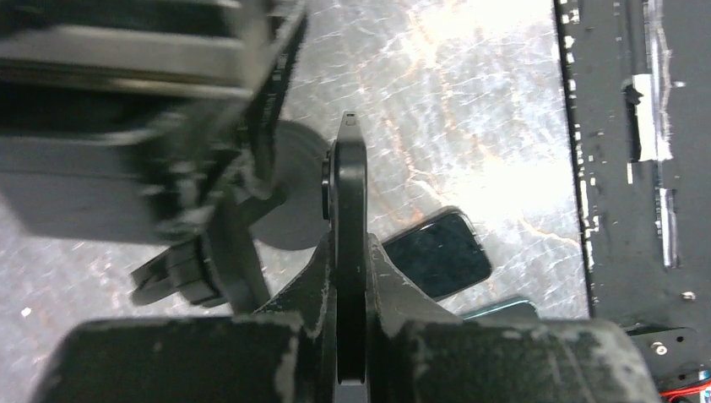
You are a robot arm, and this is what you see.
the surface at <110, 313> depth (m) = 0.37
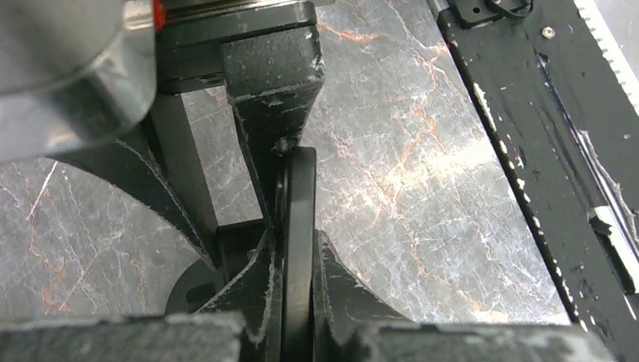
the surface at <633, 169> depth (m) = 0.33
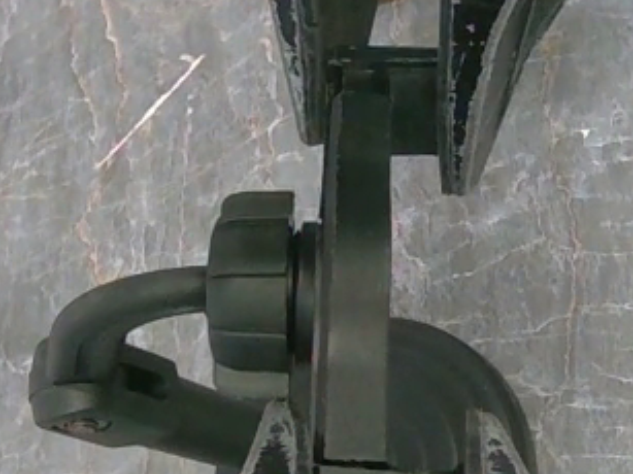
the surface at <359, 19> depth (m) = 0.17
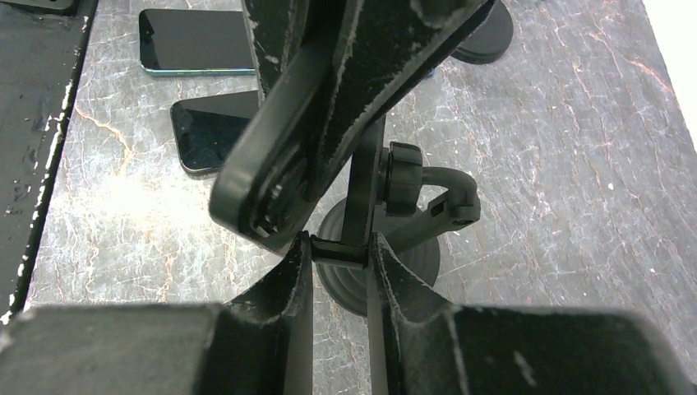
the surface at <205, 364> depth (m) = 0.04
